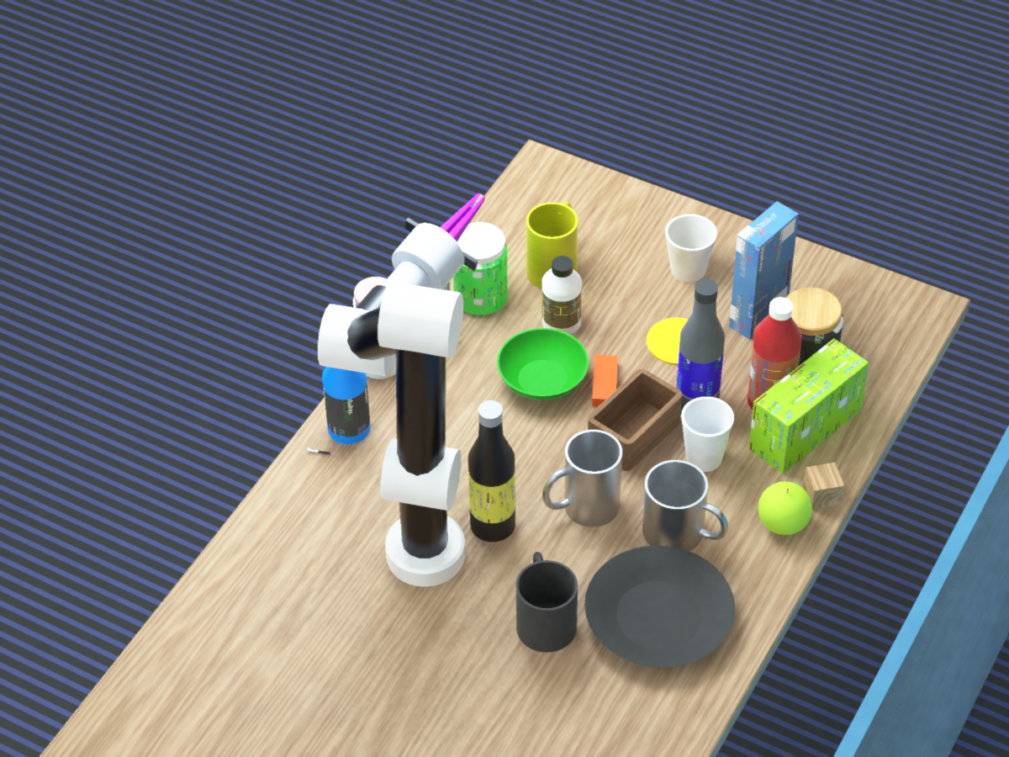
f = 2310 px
What is the distance between the camera and the bottle at (x=701, y=347)? Round it.
3.1 meters
From this vantage point, how far off is the cup at (x=689, y=246)? Round it.
3.4 meters
The block at (x=604, y=378) is less than 5 meters from camera, true?
yes
If you measured from the camera, would pixel (x=562, y=70) or the mug at (x=678, y=506) be closer?
the mug at (x=678, y=506)
